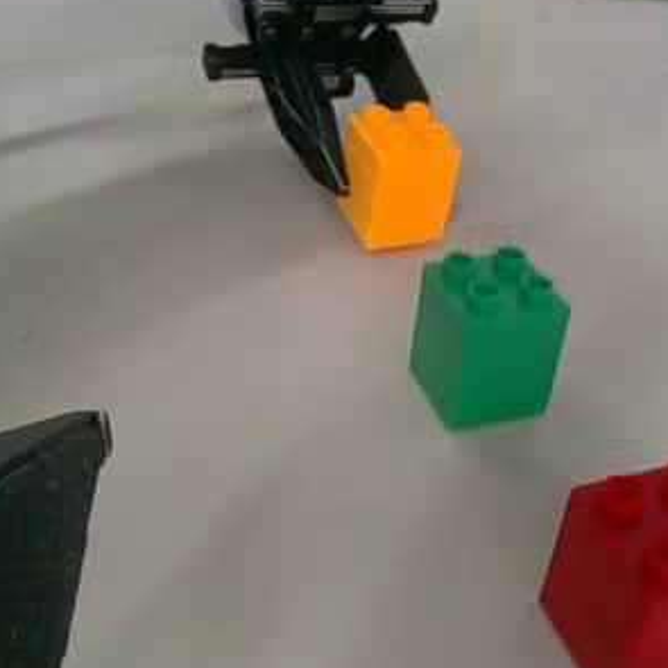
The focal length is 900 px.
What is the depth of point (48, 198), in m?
0.351
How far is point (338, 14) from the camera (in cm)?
36.0
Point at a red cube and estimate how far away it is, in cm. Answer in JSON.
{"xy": [653, 594], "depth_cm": 17.2}
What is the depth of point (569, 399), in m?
0.274
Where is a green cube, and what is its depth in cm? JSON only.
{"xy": [492, 320], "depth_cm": 24.1}
